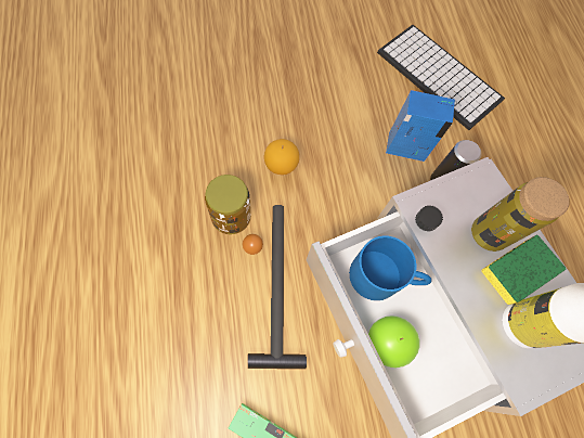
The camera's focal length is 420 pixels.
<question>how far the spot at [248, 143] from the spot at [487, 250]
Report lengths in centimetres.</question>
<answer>As the crow flies, the spot at [248, 143] to the spot at [487, 250] is 55.1 cm.</answer>
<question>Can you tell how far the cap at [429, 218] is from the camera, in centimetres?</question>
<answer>The distance from the camera to the cap at [429, 218] is 64.8 cm.</answer>
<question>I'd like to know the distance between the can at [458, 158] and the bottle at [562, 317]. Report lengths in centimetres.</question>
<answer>The actual distance between the can at [458, 158] and the bottle at [562, 317] is close to 40.6 cm.</answer>
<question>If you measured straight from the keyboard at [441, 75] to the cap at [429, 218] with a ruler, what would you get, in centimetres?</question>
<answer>From the keyboard at [441, 75] to the cap at [429, 218] it is 55.1 cm.</answer>
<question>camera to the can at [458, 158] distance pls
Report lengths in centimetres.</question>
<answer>From the lens, the can at [458, 158] is about 83.1 cm away.</answer>
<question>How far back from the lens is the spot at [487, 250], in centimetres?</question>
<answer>The z-distance from the camera to the spot at [487, 250] is 65.4 cm.</answer>
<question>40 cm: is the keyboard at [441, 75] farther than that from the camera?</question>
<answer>yes</answer>
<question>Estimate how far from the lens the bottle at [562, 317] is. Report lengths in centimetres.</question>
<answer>The camera sees the bottle at [562, 317] at a depth of 49.7 cm.</answer>
